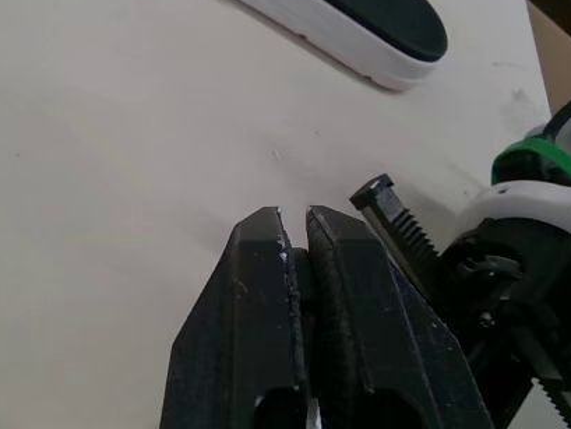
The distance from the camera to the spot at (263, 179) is 22.2 cm.
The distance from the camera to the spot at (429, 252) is 18.4 cm.
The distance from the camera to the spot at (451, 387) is 6.4 cm.
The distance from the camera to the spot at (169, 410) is 6.0 cm.
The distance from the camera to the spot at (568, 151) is 21.0 cm.
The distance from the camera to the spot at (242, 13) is 27.0 cm.
